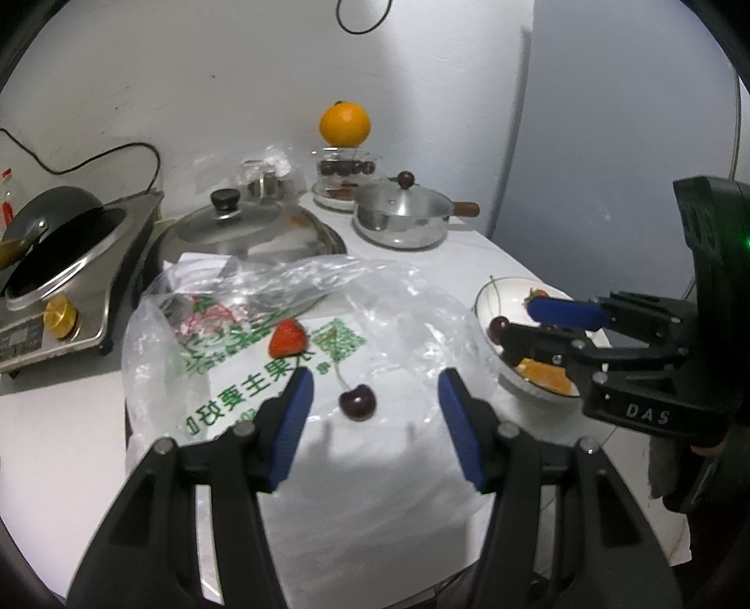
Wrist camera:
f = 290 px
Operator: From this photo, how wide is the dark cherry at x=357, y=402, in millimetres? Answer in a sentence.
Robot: The real width of the dark cherry at x=357, y=402 is roughly 27 mm.
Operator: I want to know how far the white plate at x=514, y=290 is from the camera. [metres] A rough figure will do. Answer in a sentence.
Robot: The estimated depth of the white plate at x=514, y=290 from the camera is 0.34 m.
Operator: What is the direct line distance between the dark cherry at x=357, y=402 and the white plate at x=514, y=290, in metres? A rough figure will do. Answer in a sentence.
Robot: The actual distance between the dark cherry at x=357, y=402 and the white plate at x=514, y=290 is close to 0.25 m.
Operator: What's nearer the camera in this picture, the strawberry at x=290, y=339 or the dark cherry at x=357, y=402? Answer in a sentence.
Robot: Comparing the strawberry at x=290, y=339 with the dark cherry at x=357, y=402, the nearer to the camera is the dark cherry.
